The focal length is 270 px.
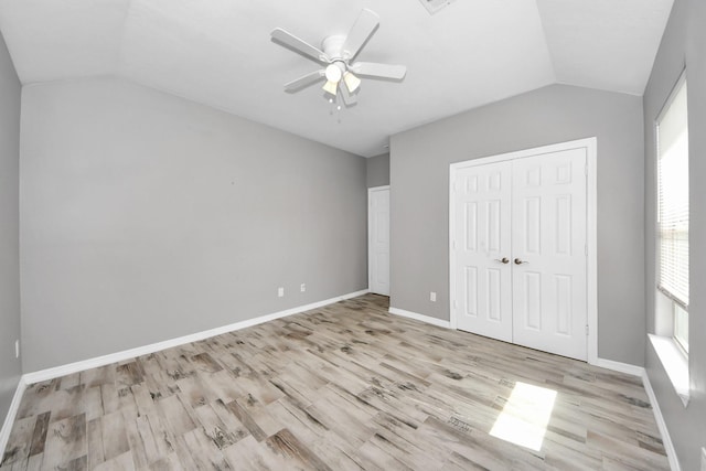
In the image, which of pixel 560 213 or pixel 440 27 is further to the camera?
pixel 560 213

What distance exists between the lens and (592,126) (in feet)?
8.29

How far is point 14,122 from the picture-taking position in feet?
7.07

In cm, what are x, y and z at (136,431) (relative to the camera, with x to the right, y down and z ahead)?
(-142, 128, 175)

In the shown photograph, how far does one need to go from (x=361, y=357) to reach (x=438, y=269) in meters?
1.61

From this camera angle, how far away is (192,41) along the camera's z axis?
2195mm

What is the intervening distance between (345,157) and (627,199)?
3878mm

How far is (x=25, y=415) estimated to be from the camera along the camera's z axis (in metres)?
1.90

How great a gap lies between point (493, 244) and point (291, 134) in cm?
328

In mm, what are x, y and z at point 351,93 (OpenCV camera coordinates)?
(-14, -1201, 2262)

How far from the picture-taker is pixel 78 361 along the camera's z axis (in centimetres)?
252

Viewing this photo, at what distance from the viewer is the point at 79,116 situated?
2.55m

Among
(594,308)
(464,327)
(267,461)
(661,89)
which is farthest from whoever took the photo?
(464,327)

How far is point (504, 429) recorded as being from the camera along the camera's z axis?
1745 mm

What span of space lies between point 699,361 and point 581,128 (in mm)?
2250

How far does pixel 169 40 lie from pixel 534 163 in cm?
359

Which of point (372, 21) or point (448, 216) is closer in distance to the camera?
point (372, 21)

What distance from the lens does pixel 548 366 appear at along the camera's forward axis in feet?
8.27

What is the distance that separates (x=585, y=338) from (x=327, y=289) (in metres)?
3.43

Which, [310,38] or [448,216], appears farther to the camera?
[448,216]

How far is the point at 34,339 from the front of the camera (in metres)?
2.33

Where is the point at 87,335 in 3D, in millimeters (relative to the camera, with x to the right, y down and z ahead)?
(-2540, 961, 2566)

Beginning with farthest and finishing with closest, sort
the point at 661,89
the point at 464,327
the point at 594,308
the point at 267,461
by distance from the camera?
the point at 464,327, the point at 594,308, the point at 661,89, the point at 267,461
